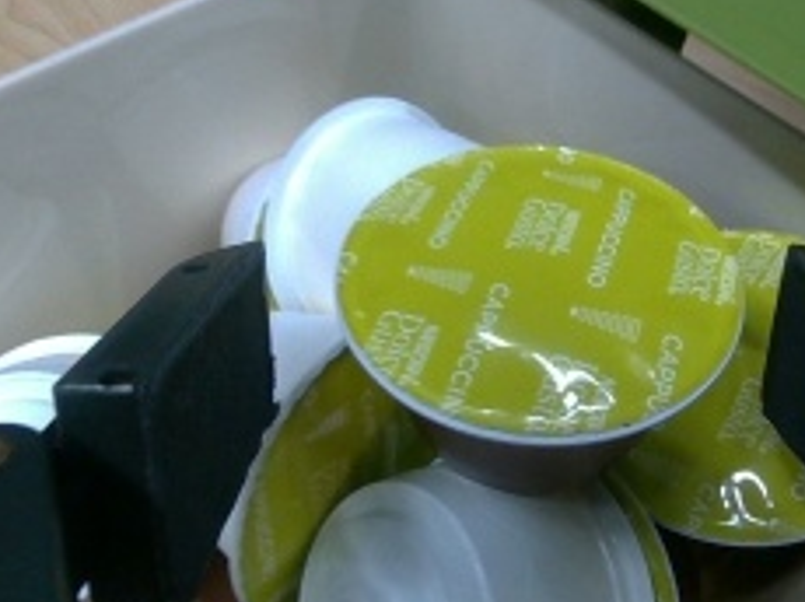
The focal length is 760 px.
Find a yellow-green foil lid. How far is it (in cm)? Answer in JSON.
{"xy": [537, 292], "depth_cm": 9.7}
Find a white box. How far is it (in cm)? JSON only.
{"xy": [71, 141], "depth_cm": 13.2}
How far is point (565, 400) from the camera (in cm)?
8.7
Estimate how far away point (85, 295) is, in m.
0.156
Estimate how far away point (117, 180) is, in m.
0.144
